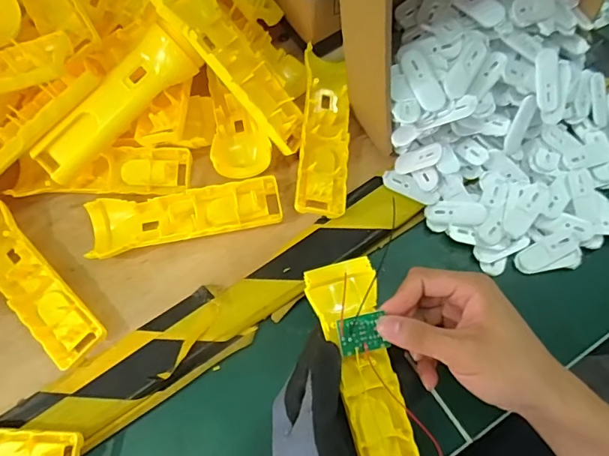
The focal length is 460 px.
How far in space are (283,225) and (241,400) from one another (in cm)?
14.6

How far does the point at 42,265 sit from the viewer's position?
0.379 m

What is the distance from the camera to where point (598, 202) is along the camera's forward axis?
38.8cm

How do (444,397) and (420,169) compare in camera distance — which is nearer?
(444,397)

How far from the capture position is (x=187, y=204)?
0.396 m

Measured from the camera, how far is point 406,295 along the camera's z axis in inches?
12.64

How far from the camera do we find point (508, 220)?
0.382 m

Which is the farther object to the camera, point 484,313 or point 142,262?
point 142,262

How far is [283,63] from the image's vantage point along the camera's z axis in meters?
0.444

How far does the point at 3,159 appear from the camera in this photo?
37.3 cm

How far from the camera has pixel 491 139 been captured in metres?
0.393

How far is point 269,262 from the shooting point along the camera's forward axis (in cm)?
38.8

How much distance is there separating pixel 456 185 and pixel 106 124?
29.6 centimetres

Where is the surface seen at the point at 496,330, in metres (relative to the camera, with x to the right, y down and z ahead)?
(0.124, 0.066, 0.300)

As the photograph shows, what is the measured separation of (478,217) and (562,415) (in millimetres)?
159

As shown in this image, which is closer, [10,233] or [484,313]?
[484,313]

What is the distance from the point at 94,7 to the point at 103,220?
179 millimetres

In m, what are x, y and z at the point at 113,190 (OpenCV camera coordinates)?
(-0.170, -0.033, 0.412)

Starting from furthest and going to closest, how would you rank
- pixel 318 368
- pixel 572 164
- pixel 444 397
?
pixel 572 164
pixel 444 397
pixel 318 368

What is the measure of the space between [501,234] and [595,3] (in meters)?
0.200

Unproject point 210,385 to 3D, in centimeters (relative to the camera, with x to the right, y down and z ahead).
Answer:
(-7.6, 12.6, 37.2)

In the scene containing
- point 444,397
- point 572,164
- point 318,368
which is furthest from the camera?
point 572,164

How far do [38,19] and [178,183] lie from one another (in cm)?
17.2
